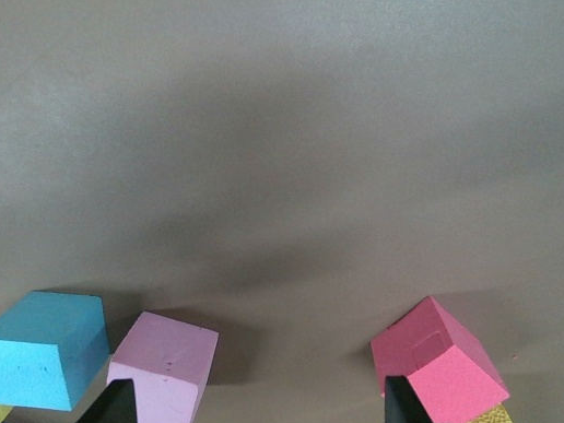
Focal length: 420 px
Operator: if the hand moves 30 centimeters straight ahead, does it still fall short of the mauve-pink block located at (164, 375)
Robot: No
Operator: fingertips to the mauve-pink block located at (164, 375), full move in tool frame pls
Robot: Left: 7.2 centimeters; down: 5.4 centimeters; forward: 11.6 centimeters
